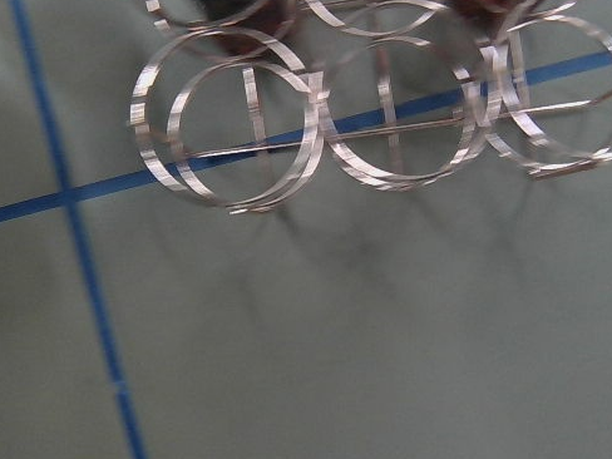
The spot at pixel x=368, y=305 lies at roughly 38.9 centimeters from the camera.
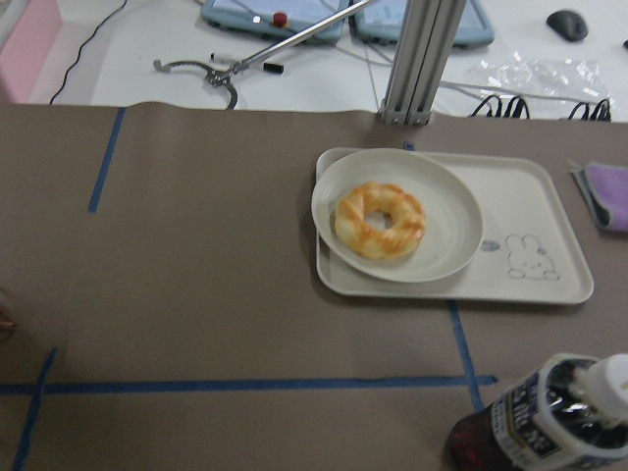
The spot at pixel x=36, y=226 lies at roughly 52.1 centimeters from the camera.
